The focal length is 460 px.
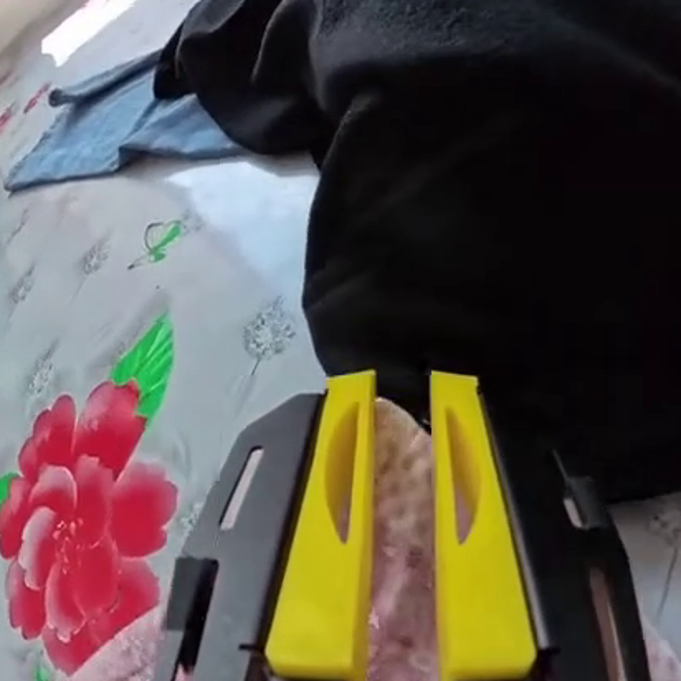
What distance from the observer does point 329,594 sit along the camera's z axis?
0.214 ft

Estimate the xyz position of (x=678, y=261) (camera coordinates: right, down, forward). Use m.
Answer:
(0.093, -0.024, 0.107)

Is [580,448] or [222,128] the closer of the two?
[580,448]

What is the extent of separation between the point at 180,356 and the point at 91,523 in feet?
0.381

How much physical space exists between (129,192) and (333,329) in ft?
0.956

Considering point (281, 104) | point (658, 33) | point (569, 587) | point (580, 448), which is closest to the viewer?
point (569, 587)

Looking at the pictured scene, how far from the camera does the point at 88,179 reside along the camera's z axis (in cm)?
43.2

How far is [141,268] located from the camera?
1.062 ft

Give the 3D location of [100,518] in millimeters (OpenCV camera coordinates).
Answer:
(-146, 102, 245)

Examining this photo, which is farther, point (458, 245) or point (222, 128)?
point (222, 128)

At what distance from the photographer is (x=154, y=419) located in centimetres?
25.9

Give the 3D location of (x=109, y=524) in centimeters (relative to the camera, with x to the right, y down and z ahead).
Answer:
(-13.7, 10.3, 24.0)

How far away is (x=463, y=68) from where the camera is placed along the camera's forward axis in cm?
11.4

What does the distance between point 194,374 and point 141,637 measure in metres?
0.144

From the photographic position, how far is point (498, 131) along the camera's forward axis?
0.120m

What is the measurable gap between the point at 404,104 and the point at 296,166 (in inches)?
7.22

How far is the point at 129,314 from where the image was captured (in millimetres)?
307

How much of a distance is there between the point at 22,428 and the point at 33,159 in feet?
1.331

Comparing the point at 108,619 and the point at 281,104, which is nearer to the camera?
the point at 108,619

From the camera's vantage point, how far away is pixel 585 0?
0.095 meters

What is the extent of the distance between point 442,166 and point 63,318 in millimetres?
329

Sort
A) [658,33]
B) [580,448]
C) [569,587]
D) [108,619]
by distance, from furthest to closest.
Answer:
[108,619]
[580,448]
[658,33]
[569,587]

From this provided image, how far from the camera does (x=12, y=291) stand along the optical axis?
40.7cm
